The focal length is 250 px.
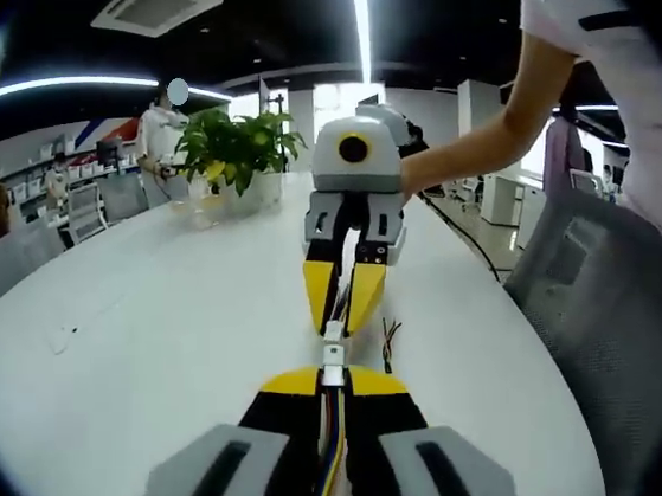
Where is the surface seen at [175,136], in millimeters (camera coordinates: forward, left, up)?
(1196, 942, 677)

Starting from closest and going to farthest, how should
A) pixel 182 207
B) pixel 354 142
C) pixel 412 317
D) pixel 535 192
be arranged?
pixel 354 142 → pixel 412 317 → pixel 182 207 → pixel 535 192

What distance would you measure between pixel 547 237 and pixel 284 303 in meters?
0.360

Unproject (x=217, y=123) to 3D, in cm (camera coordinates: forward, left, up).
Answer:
(56.2, 30.5, 33.3)

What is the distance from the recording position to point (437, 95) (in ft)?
15.938

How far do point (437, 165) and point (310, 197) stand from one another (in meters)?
0.187

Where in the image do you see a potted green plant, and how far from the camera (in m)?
(235,152), 0.588 m

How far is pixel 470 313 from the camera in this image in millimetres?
255

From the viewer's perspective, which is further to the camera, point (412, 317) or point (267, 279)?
point (267, 279)

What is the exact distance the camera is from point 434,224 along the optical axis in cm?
57.6

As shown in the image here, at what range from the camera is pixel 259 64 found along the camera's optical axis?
13.793 ft

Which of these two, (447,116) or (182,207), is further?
(447,116)

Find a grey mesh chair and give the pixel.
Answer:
[601, 313]

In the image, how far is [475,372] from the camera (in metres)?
0.175

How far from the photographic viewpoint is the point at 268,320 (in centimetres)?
26.3

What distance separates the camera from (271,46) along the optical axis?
3.442 meters

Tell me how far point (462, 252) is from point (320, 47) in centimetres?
502.5

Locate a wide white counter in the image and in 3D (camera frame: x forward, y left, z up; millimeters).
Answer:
(136, 313), at (257, 265, -87)

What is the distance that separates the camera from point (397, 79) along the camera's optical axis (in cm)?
489.5

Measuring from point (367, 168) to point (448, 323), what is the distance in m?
0.182
